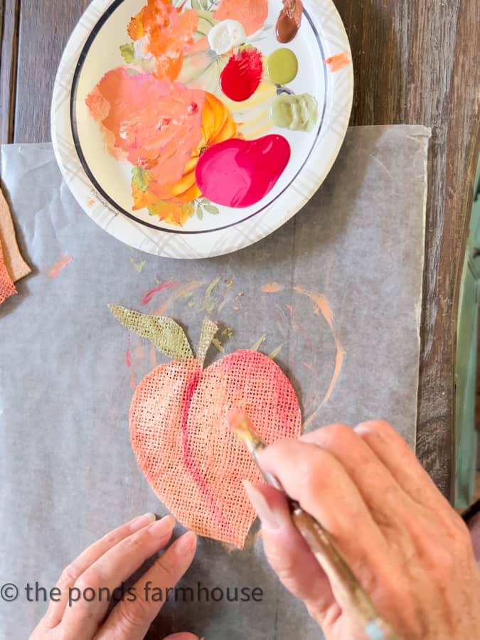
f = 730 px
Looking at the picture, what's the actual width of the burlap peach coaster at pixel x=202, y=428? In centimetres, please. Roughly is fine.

roughly 10 cm

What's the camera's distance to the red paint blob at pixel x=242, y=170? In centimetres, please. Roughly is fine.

roughly 41 cm

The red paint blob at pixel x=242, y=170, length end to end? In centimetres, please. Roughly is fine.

roughly 5 cm

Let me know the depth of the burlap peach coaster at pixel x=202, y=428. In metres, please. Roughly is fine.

roughly 0.43 m

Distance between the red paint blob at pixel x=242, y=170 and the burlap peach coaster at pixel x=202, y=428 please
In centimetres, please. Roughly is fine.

roughly 15 cm

